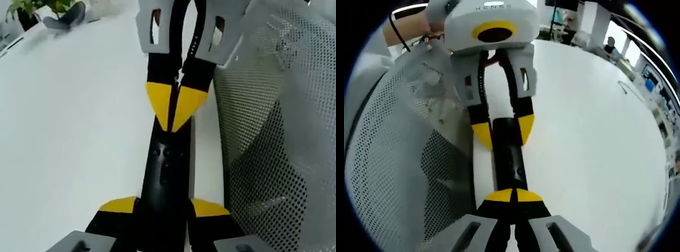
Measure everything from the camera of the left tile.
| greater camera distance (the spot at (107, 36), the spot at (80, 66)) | spot at (107, 36) |
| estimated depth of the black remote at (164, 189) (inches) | 4.5 |
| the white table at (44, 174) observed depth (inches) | 5.3 |
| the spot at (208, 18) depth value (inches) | 3.4 |
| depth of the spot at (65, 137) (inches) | 6.5 |
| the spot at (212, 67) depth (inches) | 4.1 |
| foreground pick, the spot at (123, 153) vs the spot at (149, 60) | spot at (149, 60) |
